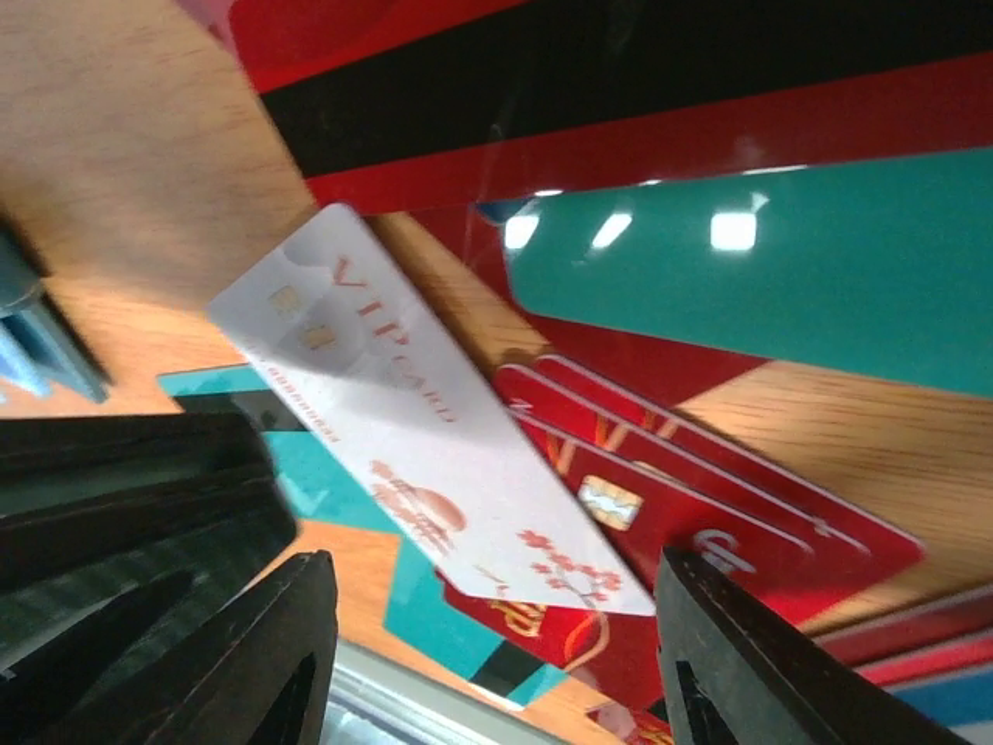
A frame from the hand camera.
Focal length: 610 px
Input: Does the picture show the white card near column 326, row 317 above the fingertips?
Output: yes
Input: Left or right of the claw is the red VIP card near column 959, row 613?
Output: right
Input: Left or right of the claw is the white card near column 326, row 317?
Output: left
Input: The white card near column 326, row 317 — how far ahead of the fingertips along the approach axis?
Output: 1.9 cm
